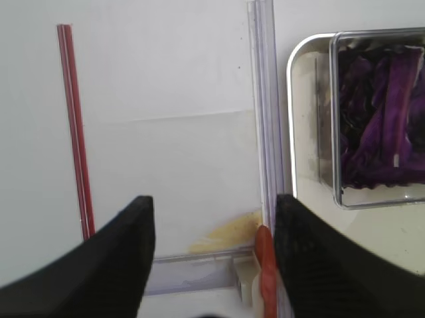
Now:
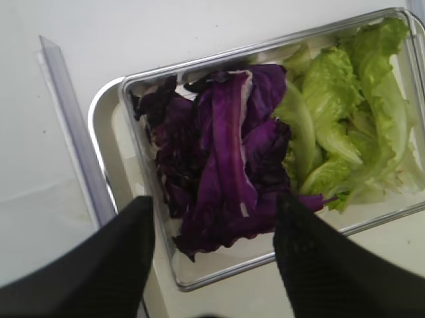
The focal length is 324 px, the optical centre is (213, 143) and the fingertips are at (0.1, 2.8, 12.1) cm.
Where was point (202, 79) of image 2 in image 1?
[379, 47]
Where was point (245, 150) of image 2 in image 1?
[409, 112]
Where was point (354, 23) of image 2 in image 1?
out of view
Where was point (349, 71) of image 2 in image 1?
out of view
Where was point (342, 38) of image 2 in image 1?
out of view
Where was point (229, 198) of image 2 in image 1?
[384, 149]
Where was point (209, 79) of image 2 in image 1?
[387, 49]
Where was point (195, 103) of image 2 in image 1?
[373, 66]
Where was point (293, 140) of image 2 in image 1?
out of view
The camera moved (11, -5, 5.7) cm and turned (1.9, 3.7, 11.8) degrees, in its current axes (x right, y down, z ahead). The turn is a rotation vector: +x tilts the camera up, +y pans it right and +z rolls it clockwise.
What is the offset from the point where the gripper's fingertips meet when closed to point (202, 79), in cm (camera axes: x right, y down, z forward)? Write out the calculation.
Same point in image 1: (379, 47)
Lens distortion: small
Corrected for the turn = (379, 47) rotated by (-1.9, -3.7, -11.8) degrees = (331, 33)
Parallax in x = 331 - 202 = 129 px
Pixels from centre = 331 - 213 = 118 px
Depth = (focal length * move right - pixels from centre * move ahead) / parallax = (324 * 11 - 118 * 5.7) / 129 = (3564 - 672.6) / 129 = 2891.4 / 129 = 22.4 cm
Right of the camera = (x - centre x) * depth / focal length = (202 - 213) * 22.4 / 324 = -0.8 cm
Down from the camera = (y - centre y) * depth / focal length = (79 - 143) * 22.4 / 324 = -4.4 cm
From the fingertips = (right, down, depth) - fingertips = (-0.8, -4.4, 22.4) - (0.1, 2.8, 12.1) = (-0.9, -7.2, 10.3) cm
Between the fingers? no
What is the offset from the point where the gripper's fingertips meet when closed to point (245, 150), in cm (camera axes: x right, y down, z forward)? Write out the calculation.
Same point in image 1: (409, 112)
Lens distortion: small
Corrected for the turn = (409, 112) rotated by (-1.9, -3.7, -11.8) degrees = (372, 88)
Parallax in x = 372 - 245 = 127 px
Pixels from centre = 372 - 213 = 159 px
Depth = (focal length * move right - pixels from centre * move ahead) / parallax = (324 * 11 - 159 * 5.7) / 127 = (3564 - 906.3) / 127 = 2657.7 / 127 = 20.9 cm
Right of the camera = (x - centre x) * depth / focal length = (245 - 213) * 20.9 / 324 = 2.1 cm
Down from the camera = (y - centre y) * depth / focal length = (150 - 143) * 20.9 / 324 = 0.5 cm
From the fingertips = (right, down, depth) - fingertips = (2.1, 0.5, 20.9) - (0.1, 2.8, 12.1) = (2.0, -2.3, 8.8) cm
Between the fingers? no
